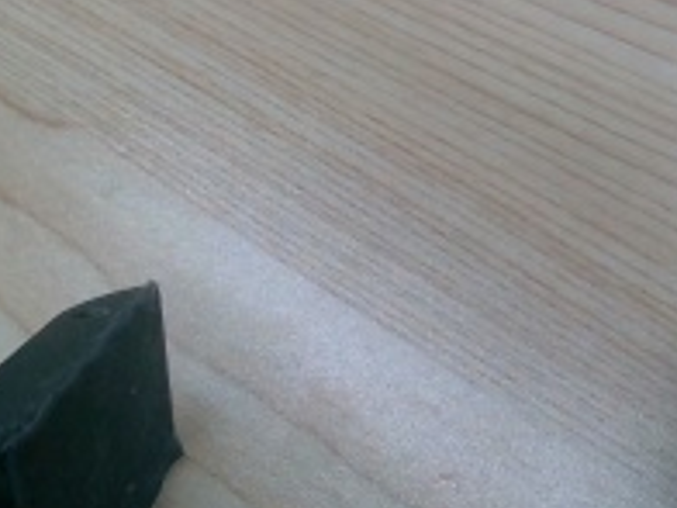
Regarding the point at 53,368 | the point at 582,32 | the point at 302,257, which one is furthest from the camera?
the point at 582,32

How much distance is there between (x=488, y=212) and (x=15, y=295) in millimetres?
73

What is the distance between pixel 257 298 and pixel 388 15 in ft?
0.204

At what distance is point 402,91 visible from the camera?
0.131 meters

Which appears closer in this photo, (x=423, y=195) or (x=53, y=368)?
(x=53, y=368)

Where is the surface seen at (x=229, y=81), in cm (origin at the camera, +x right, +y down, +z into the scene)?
(-1.9, -3.0, 13.5)

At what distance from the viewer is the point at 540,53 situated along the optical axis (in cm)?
13.4

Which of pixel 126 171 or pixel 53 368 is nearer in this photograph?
pixel 53 368

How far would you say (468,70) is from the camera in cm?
13.3

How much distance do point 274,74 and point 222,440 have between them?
66 mm

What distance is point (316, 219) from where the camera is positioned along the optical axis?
119 mm

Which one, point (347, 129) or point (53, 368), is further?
point (347, 129)

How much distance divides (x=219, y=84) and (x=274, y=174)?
0.074ft

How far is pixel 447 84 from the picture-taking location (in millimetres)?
131

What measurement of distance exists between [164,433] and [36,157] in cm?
5.6

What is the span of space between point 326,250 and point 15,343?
4.7cm

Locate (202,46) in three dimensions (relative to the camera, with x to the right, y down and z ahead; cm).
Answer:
(-2.4, -3.7, 14.0)

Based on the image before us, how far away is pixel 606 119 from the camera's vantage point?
0.125 metres

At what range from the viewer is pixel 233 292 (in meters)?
0.113

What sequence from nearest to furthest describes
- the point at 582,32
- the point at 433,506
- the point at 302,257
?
the point at 433,506 → the point at 302,257 → the point at 582,32

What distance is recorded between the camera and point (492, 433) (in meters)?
0.099

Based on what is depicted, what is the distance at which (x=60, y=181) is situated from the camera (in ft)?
0.415

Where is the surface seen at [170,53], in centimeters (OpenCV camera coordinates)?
(-3.0, -3.6, 14.0)
